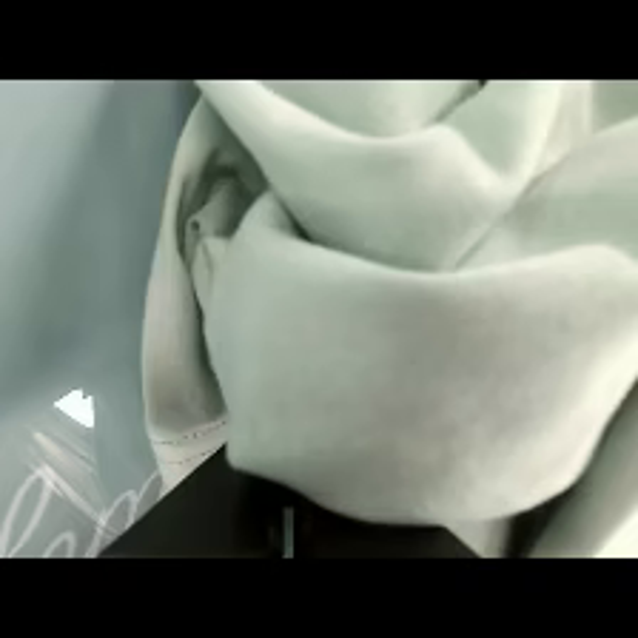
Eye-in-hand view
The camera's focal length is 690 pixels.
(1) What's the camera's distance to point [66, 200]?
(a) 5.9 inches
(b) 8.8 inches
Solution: (a)
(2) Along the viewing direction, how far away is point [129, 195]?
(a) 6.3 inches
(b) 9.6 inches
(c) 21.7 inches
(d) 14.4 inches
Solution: (a)
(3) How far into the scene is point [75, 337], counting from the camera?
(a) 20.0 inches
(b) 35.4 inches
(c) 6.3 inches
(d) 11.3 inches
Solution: (c)
